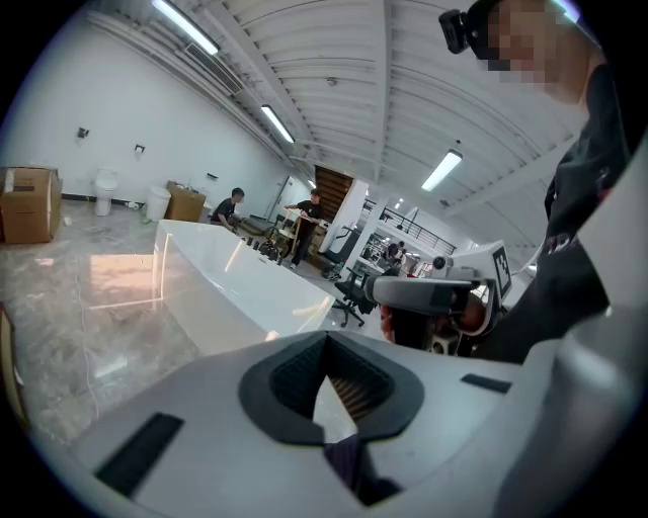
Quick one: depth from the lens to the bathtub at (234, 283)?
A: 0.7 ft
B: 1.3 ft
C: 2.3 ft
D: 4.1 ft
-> D
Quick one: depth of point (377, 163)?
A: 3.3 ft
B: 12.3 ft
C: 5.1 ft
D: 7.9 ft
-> D
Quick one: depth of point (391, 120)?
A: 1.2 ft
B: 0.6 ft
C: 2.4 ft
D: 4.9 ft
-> D
